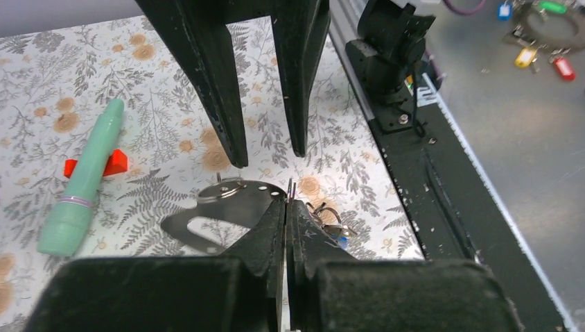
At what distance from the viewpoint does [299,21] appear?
0.106 metres

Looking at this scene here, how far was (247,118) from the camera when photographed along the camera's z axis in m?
0.477

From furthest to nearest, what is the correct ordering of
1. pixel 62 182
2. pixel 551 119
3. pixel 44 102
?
pixel 44 102 → pixel 551 119 → pixel 62 182

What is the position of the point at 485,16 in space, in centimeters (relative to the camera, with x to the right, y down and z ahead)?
(37.9, -29.3, 57.9)

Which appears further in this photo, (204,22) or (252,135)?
(252,135)

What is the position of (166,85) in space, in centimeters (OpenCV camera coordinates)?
(-21.7, -13.8, 51.4)

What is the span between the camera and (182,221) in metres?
0.400

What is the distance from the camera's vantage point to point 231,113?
13.1 cm

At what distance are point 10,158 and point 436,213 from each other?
2.064 feet

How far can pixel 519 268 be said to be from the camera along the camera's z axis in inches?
14.08

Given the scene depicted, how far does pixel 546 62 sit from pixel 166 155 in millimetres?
664

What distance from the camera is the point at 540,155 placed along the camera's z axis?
1.417ft

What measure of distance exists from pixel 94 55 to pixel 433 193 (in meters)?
0.631

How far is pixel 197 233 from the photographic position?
0.392 m

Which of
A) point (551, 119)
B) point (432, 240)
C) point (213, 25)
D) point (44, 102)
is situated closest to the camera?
point (213, 25)

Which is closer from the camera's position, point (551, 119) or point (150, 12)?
point (150, 12)

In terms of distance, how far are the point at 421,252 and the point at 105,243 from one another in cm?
41.1

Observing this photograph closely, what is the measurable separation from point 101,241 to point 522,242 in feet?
1.792

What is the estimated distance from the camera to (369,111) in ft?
1.570

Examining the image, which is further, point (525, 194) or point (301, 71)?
point (525, 194)

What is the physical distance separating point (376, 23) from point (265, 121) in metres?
0.210

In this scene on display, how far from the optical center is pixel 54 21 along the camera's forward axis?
59.7cm

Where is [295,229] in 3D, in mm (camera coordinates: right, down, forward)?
(1, 21, 100)
